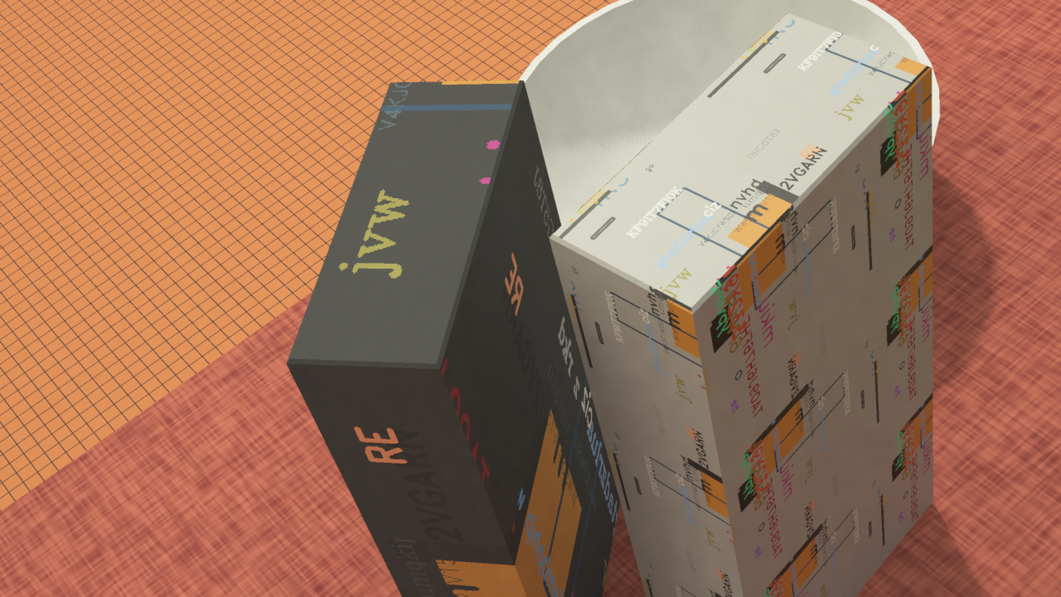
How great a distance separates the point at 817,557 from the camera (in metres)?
0.418

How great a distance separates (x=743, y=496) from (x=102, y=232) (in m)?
1.431

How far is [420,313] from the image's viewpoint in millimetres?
331

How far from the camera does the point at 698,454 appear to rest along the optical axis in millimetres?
352

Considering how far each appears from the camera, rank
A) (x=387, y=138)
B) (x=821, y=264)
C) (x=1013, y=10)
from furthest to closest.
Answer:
1. (x=1013, y=10)
2. (x=387, y=138)
3. (x=821, y=264)

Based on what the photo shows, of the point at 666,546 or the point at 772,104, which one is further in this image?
the point at 666,546

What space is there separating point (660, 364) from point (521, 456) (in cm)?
6.0

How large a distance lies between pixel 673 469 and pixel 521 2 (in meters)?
1.502

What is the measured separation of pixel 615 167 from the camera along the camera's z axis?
1.909 feet

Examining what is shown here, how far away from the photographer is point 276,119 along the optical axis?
5.785 ft

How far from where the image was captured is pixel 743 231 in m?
0.321

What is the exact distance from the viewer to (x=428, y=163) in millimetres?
362

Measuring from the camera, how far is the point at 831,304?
0.356 meters

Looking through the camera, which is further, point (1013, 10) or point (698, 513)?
point (1013, 10)

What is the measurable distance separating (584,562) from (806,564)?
2.65 inches

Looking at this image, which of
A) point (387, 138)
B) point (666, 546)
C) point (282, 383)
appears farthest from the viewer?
point (282, 383)

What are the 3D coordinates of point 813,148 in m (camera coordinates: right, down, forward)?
(0.061, -0.032, 0.333)

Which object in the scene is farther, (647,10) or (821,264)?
(647,10)

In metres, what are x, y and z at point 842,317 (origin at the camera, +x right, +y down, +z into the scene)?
(0.073, 0.005, 0.364)

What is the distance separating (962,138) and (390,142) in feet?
0.909

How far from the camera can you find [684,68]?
593 mm

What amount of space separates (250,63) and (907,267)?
1.547m

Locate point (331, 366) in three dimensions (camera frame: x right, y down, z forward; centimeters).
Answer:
(-4.2, 1.4, 32.7)
